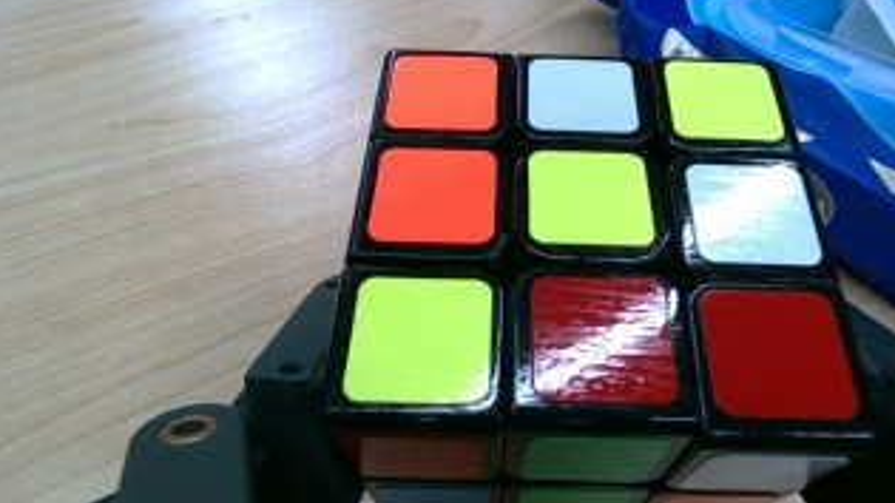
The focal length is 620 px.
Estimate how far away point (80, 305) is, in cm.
16.4
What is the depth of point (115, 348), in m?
0.158
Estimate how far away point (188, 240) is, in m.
0.179
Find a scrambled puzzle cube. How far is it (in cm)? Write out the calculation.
Pixel: (581, 288)
Endpoints: (342, 295), (839, 295)
Span in the image = 839 - 342 = 497 px
Physical span ≈ 5.8 cm
Distance from the camera = focal length · physical span / span in the image = 620 · 5.8 / 497 = 7.2 cm
